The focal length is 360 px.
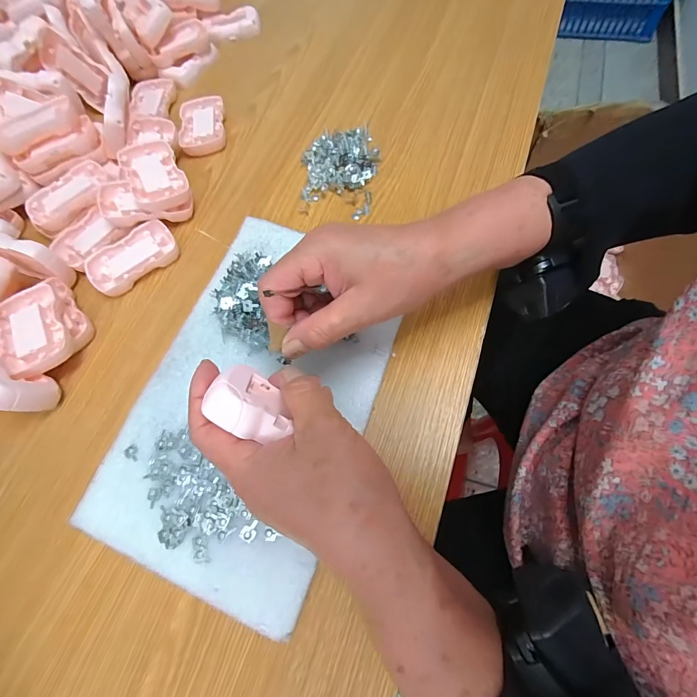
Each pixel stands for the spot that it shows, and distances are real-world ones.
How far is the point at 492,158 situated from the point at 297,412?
36.1cm

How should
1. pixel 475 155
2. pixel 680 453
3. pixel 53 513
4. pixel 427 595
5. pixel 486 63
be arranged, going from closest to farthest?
1. pixel 427 595
2. pixel 680 453
3. pixel 53 513
4. pixel 475 155
5. pixel 486 63

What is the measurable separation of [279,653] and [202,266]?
1.079ft

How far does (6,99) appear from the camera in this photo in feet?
1.394

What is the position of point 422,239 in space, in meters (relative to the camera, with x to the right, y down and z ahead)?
(0.045, -0.067, 0.219)

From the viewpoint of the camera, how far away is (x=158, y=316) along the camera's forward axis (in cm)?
34.6

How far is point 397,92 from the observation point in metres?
0.456

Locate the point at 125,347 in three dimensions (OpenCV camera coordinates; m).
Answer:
(-0.210, -0.001, 0.337)

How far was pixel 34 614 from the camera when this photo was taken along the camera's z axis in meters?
0.257

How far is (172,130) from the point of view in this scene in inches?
16.65

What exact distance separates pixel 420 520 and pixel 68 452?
0.290 meters

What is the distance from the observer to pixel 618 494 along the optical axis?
230 millimetres

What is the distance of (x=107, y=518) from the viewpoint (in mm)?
266

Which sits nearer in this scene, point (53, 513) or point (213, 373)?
point (213, 373)

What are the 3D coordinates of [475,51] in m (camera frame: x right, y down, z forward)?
(0.164, -0.382, 0.460)

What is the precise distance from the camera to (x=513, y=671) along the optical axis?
0.165 m

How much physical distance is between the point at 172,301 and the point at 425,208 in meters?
0.274

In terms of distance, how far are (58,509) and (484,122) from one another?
559 mm

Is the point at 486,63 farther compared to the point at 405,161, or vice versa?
the point at 486,63

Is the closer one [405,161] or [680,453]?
[680,453]

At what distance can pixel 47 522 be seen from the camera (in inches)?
10.88

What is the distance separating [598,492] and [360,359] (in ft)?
0.616

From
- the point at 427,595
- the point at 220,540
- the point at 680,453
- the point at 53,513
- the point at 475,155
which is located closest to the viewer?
the point at 427,595
